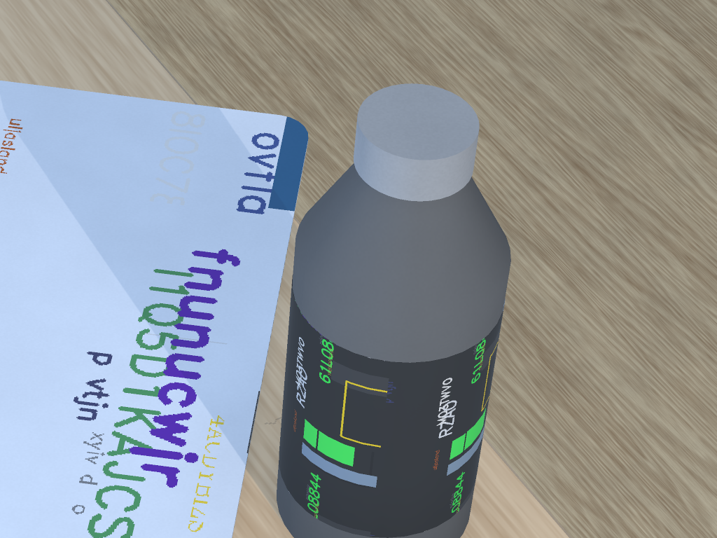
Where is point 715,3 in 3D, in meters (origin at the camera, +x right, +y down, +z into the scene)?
(0.378, -0.281, 2.396)

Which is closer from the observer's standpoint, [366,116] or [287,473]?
[366,116]

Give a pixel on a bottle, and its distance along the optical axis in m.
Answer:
(393, 330), 0.563 m

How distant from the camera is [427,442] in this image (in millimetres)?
592

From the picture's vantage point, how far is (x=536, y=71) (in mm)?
2284

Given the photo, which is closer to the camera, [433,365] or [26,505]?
[433,365]

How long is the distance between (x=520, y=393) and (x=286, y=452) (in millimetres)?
1333

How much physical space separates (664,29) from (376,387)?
71.90 inches

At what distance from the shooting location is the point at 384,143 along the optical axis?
0.546 m

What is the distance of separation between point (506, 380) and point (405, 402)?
137.8 cm

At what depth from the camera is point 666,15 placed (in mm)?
2373

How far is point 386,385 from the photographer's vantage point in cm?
57.6

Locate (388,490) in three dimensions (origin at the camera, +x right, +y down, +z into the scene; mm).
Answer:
(8, 59, 602)

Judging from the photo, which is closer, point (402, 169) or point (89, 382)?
point (402, 169)

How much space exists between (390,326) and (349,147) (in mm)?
1615

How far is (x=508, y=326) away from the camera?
200.2 cm

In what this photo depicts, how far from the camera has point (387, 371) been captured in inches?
22.53

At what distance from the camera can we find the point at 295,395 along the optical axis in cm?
60.0
